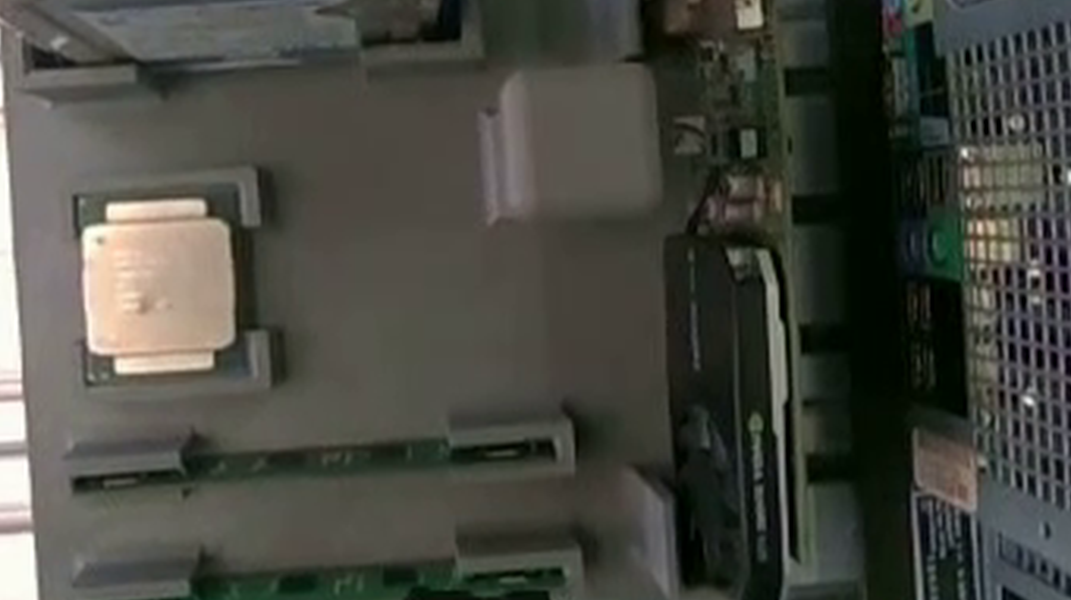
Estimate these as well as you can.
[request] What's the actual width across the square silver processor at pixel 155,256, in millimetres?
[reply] 43
